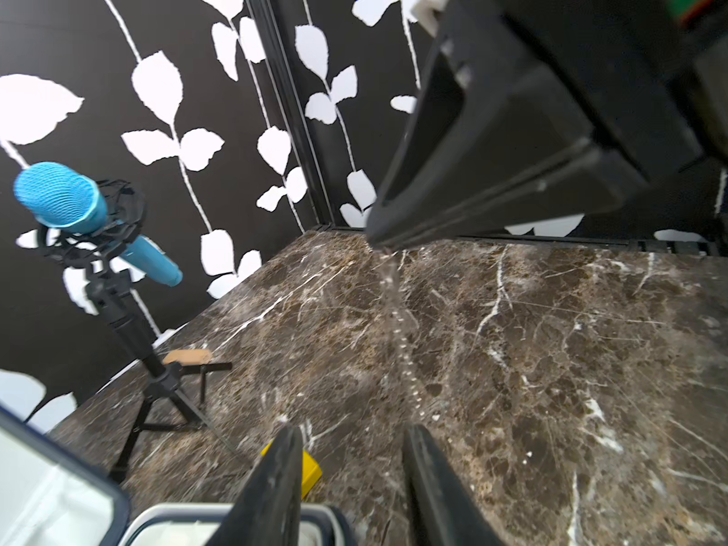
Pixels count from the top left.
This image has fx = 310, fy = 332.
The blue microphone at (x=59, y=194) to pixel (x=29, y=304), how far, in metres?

Around 0.307 m

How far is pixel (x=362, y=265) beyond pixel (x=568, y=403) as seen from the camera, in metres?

Around 0.284 m

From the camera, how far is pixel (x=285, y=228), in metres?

Around 0.758 m

